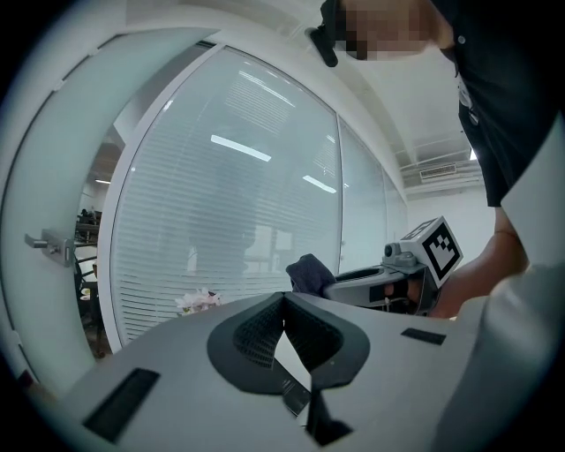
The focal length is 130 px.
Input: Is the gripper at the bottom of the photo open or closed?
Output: The black fingers are parted in the middle but their tips are close together, so it looks partly open.
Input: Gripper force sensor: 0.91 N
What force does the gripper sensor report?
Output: 0.91 N
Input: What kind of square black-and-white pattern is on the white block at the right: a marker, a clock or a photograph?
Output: Marker
Input: Camera distance of the spot at pixel column 234, row 306? A rough figure will do.
Output: About 8 cm.
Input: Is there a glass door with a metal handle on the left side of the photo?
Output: Yes, a glass door with a metal handle is on the left.
Input: Of the spot at pixel column 392, row 161 and the spot at pixel column 257, row 139, which lies nearer to the camera?
Output: It's the spot at pixel column 257, row 139.
Input: Tell me if the spot at column 309, row 273 is nearer to the camera than 9 cm. Write 1 for yes and 0 for no.
Output: 0
